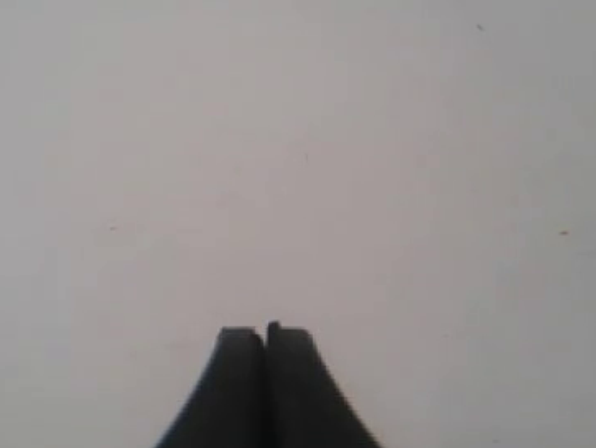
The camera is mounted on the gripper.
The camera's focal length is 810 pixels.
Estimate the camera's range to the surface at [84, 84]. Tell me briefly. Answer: Approximately 404 mm.
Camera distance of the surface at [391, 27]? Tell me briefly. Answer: Maybe 412 mm.
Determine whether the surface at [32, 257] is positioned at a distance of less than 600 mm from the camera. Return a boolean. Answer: true
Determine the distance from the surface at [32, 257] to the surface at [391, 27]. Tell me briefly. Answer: ~213 mm
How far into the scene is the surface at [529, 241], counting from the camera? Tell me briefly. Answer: It's about 304 mm away.
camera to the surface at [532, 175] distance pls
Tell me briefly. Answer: Maybe 328 mm.
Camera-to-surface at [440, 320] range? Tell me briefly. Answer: Estimated at 282 mm.
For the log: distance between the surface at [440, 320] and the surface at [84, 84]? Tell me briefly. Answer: The distance is about 224 mm.
